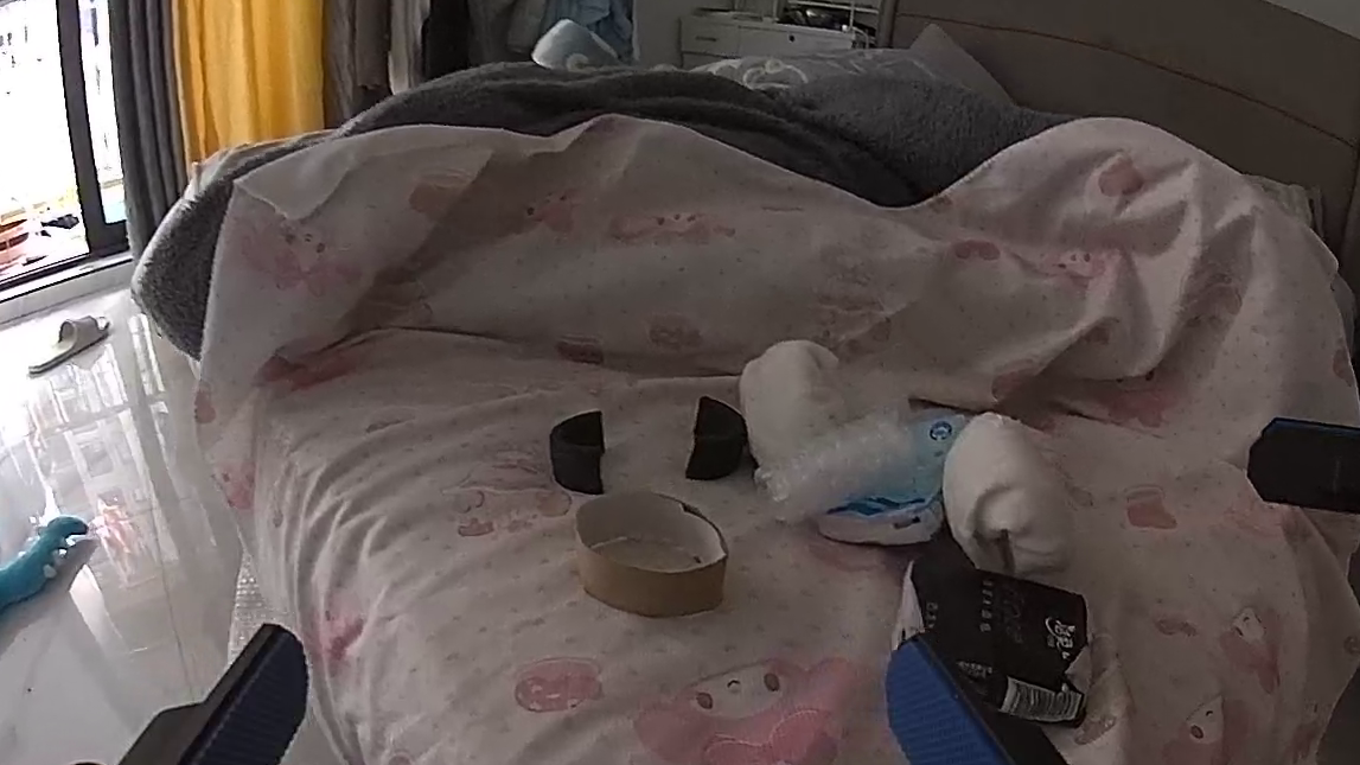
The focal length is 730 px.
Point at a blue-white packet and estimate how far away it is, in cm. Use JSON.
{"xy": [895, 499], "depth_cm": 27.6}
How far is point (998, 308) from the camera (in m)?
0.398
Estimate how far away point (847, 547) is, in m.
0.283
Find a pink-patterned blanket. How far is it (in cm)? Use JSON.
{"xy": [717, 748], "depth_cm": 20.4}
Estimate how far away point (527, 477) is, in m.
0.322
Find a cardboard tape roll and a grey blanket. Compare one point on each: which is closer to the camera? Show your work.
Cardboard tape roll: pixel (652, 559), depth ≈ 24.5 cm
Grey blanket: pixel (599, 102), depth ≈ 47.7 cm
Compare the depths: 24.5 < 47.7
Closer: cardboard tape roll
